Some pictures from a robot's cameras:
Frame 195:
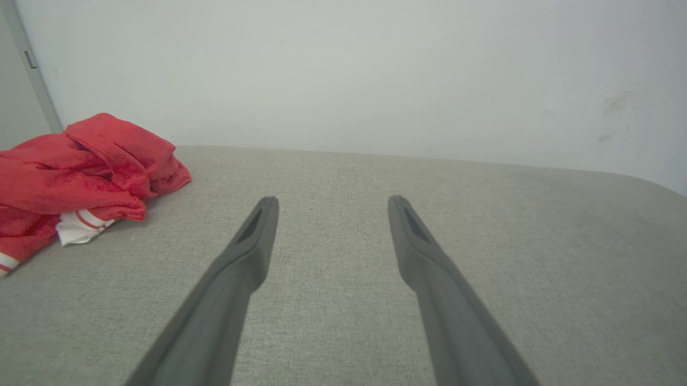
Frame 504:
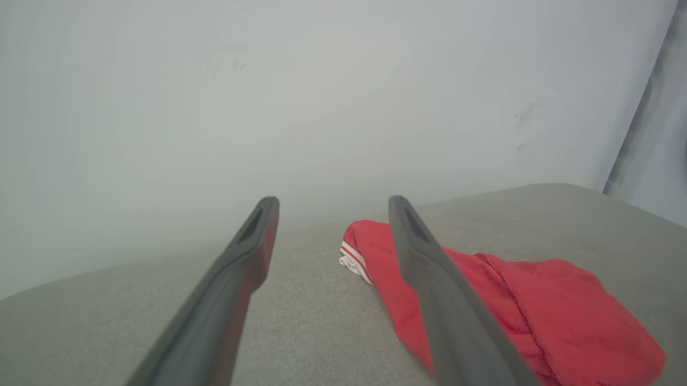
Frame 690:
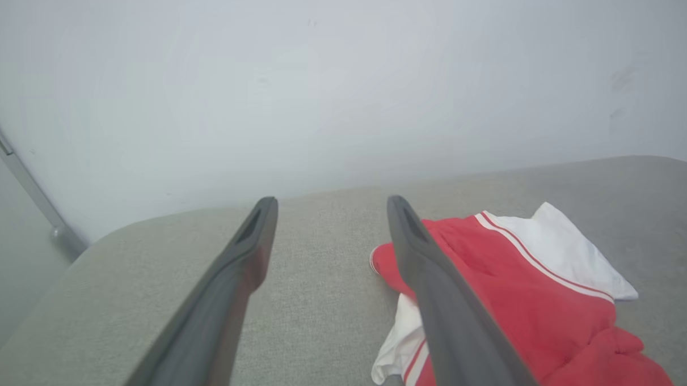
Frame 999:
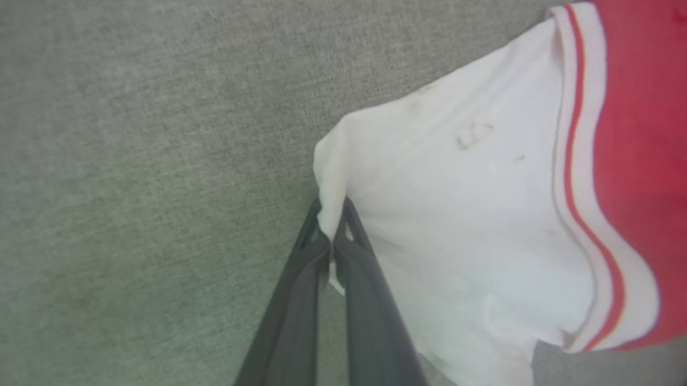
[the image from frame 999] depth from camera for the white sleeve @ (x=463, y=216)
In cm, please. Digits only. 10.7
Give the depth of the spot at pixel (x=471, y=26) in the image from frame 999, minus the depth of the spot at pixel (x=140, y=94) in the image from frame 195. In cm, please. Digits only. -50.4
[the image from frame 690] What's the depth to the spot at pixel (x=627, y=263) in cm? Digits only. 29.1
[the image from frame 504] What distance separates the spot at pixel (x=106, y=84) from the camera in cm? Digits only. 43.0
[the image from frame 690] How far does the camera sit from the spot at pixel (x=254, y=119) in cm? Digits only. 56.0
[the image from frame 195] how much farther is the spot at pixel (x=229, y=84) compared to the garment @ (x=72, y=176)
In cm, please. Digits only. 35.7
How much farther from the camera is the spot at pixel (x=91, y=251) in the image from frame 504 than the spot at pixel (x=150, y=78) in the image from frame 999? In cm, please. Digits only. 45.0
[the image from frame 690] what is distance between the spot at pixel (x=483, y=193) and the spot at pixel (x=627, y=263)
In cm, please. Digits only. 18.3
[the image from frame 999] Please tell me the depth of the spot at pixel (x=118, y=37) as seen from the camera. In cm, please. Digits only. 8.2
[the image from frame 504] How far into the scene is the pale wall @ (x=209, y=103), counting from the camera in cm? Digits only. 49.1
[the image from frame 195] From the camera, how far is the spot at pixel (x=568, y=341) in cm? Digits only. 21.3
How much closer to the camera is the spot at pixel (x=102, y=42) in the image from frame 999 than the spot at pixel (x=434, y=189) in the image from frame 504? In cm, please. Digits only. 66.4
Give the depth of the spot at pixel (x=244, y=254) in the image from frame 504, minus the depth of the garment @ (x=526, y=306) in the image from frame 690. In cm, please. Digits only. -16.7
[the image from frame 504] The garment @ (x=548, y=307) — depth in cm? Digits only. 23.1
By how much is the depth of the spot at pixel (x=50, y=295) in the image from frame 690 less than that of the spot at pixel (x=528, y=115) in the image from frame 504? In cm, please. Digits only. 42.3
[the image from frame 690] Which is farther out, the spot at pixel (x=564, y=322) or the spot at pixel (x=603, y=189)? spot at pixel (x=603, y=189)
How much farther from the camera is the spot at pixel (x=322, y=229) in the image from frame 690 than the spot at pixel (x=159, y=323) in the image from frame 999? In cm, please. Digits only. 28.1
